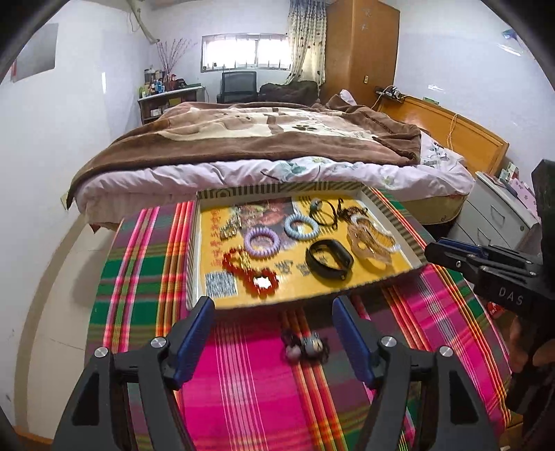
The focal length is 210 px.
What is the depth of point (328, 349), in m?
0.20
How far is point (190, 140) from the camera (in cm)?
76.2
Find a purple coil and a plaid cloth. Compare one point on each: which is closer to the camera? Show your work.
Purple coil: at (255, 232), depth: about 31.1 cm
Plaid cloth: at (245, 400), depth: about 15.9 cm
Comparison: 15.9 < 31.1
Answer: plaid cloth
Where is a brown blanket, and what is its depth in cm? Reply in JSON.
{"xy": [191, 133], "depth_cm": 79.7}
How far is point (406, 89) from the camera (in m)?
1.39
